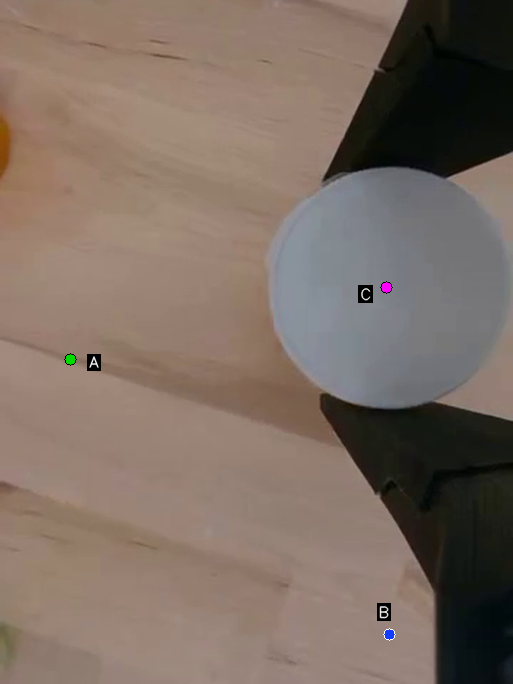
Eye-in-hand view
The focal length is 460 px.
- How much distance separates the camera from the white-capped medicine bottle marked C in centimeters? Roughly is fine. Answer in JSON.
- {"result_cm": 8}
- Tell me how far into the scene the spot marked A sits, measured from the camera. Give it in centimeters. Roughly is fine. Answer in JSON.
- {"result_cm": 16}
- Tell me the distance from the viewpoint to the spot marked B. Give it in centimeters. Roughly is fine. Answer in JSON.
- {"result_cm": 15}
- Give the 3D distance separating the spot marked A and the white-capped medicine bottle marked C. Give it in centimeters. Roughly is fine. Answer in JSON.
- {"result_cm": 11}
